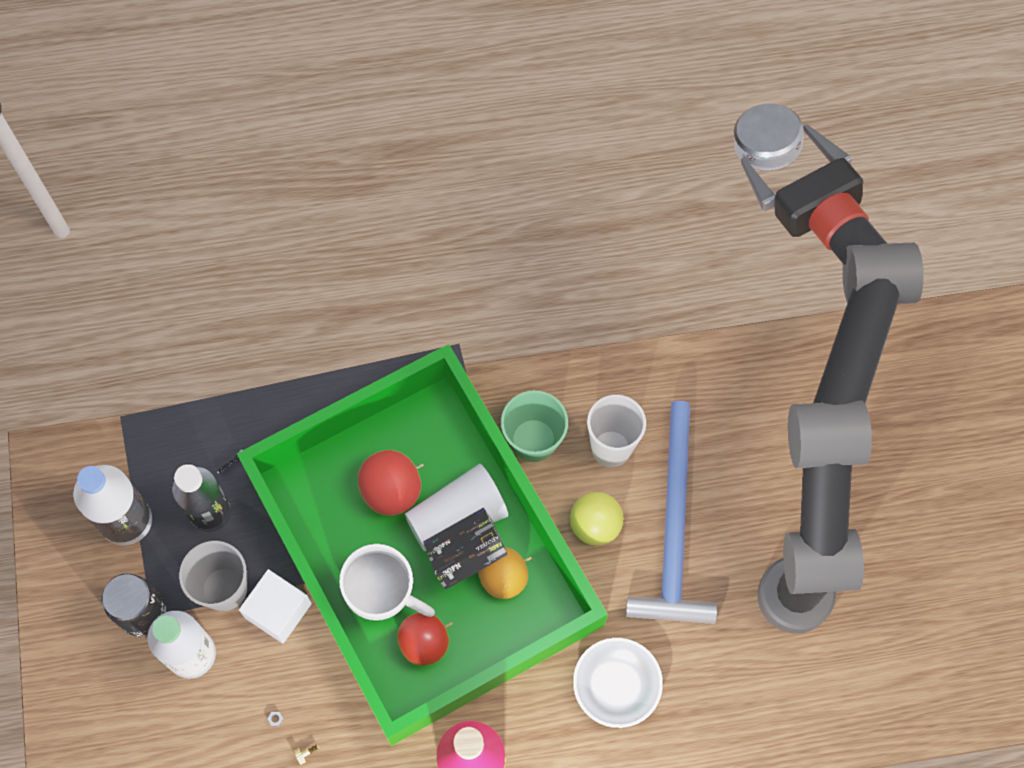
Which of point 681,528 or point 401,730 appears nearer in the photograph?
point 401,730

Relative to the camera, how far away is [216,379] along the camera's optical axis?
2.848 meters

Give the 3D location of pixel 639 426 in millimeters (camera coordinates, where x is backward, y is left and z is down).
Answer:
(-1996, -159, 53)

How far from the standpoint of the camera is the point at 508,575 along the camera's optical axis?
194.9 cm

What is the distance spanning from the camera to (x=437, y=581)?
6.588ft

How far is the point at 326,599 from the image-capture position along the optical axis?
1927 millimetres

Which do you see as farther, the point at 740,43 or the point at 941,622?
the point at 740,43

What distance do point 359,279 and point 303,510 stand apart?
0.945 meters

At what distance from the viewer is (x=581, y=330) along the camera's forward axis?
2.884m

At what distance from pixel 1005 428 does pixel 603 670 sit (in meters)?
0.618

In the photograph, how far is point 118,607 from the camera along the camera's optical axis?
1902 millimetres

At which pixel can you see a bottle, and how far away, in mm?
[201, 498], 1921 mm

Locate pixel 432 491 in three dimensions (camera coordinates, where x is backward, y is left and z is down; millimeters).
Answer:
(-2048, 102, 138)

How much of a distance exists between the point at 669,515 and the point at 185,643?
24.24 inches

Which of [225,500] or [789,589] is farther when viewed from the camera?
[225,500]

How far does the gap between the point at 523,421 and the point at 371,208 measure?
1.003m

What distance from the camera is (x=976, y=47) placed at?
308.8 cm

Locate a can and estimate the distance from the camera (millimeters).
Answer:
(768, 136), 1967 millimeters

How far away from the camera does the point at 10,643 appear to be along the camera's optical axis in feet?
8.812
